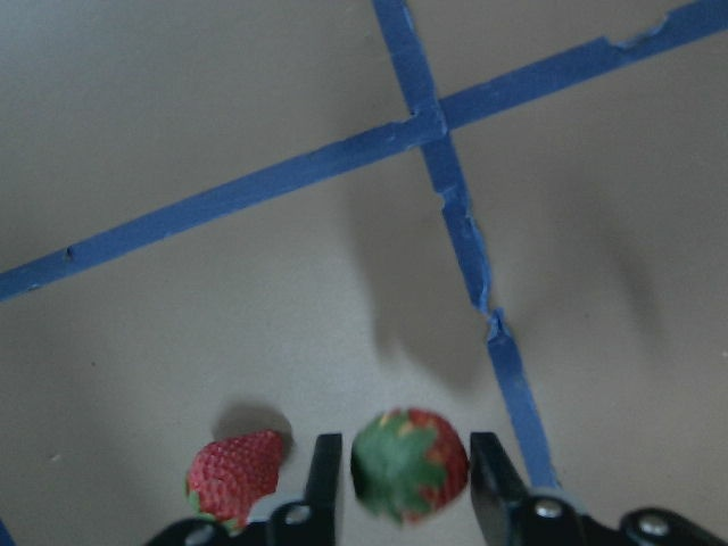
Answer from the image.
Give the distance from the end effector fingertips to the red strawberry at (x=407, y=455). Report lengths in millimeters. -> Distance is 22 mm.
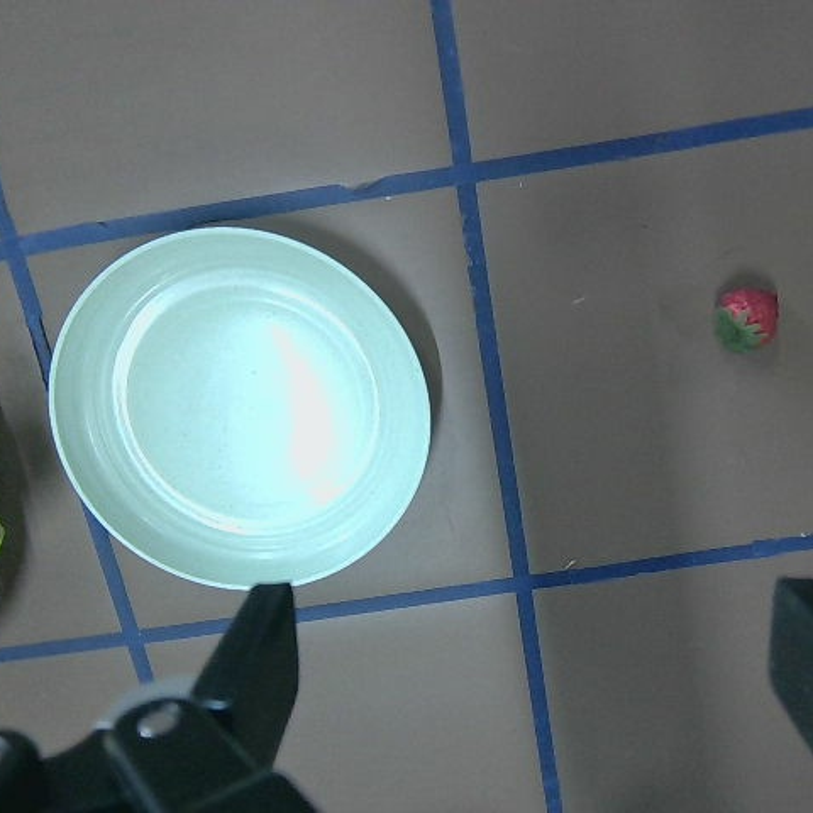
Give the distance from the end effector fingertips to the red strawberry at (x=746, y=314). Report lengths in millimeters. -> Distance is 282 mm.
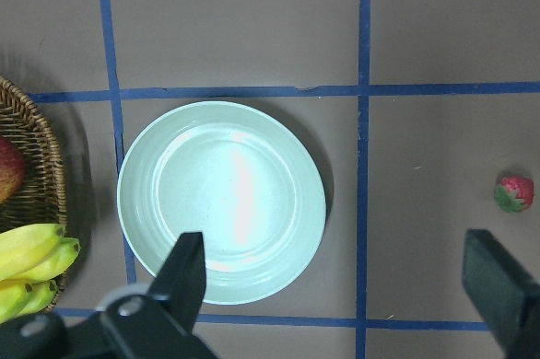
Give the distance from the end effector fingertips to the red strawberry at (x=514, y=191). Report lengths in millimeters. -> Distance is 278 mm.
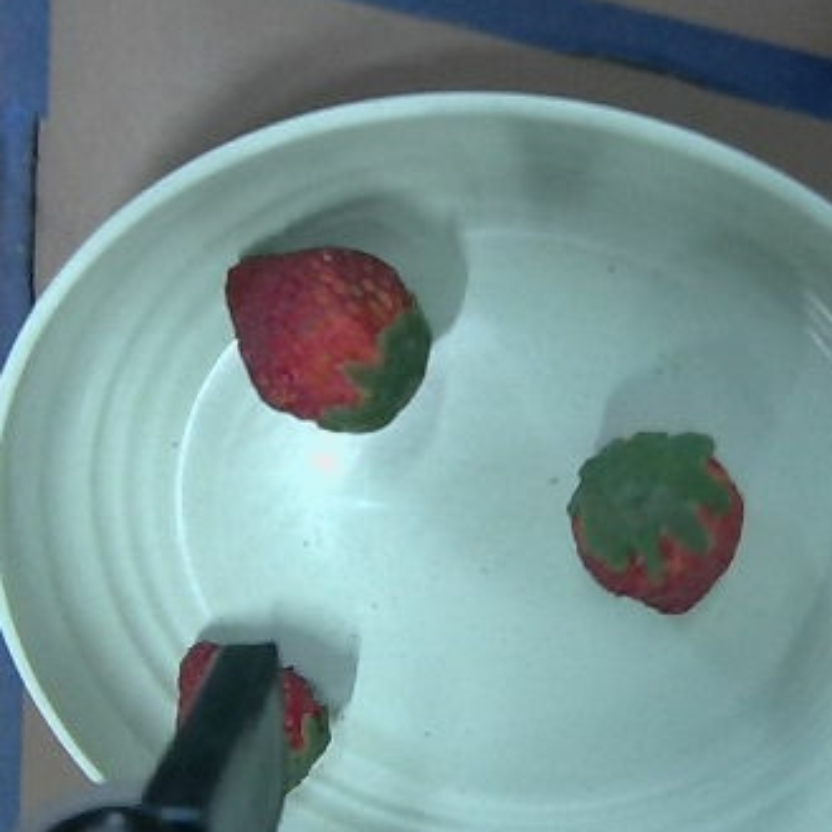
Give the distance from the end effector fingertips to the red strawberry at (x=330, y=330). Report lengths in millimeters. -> Distance is 73 mm.
